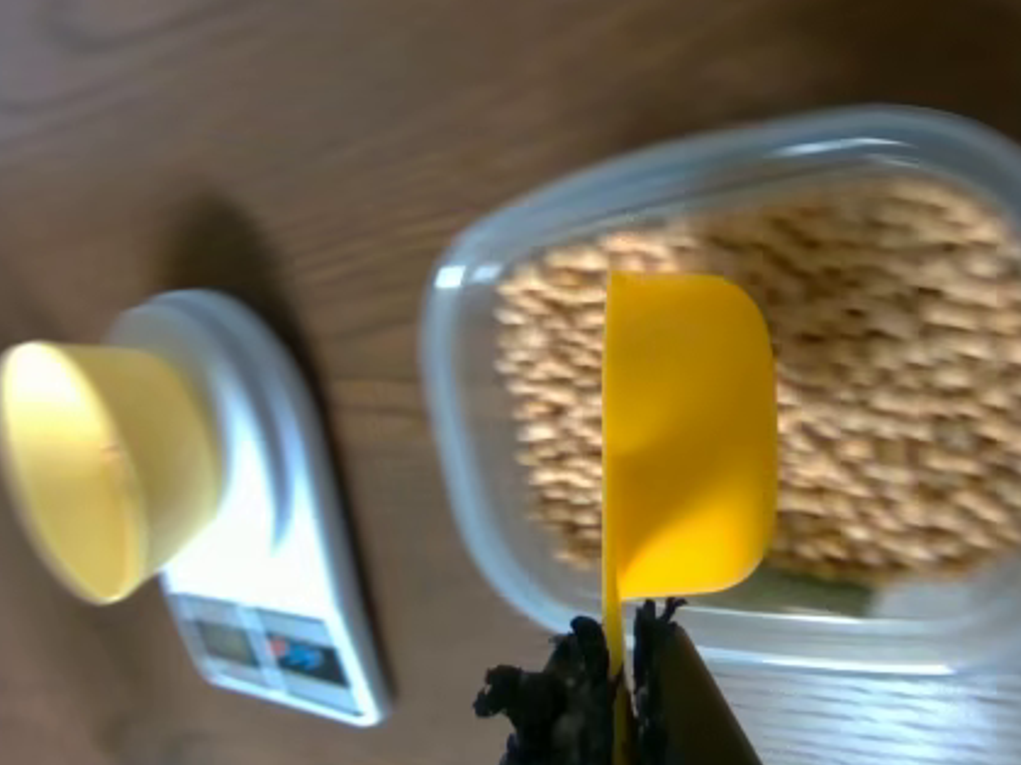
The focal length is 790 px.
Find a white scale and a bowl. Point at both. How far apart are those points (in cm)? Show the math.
White scale: pixel (261, 595), depth ≈ 39.3 cm
Bowl: pixel (929, 627), depth ≈ 16.7 cm
Difference in the image plane ≈ 24.3 cm
Depth difference = 39.3 − 16.7 = 22.6 cm
Straight-line distance = √(difference in the image plane² + depth difference²) = √(24.3² + 22.6²) = 33.2 cm
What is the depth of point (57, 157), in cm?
45.1
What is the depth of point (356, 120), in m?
0.31
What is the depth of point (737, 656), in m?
0.19
